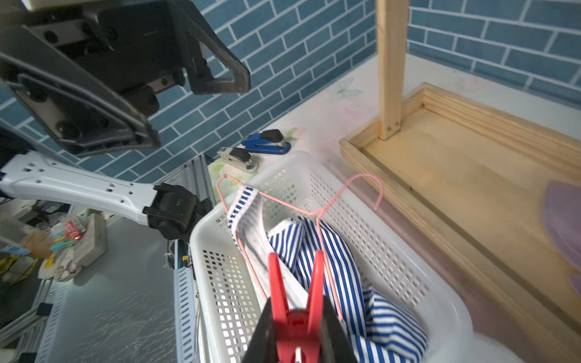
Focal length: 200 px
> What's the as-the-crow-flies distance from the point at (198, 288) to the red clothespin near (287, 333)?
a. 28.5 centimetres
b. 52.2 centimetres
a.
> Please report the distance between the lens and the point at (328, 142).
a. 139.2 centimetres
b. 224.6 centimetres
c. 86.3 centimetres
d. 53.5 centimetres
d.
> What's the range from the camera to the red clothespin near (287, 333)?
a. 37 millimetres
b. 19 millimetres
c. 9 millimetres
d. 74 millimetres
d.
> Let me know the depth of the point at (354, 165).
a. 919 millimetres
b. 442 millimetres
b.
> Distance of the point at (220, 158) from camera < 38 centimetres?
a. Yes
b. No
b.
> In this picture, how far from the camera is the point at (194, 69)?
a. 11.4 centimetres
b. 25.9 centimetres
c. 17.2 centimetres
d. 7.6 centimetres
c.
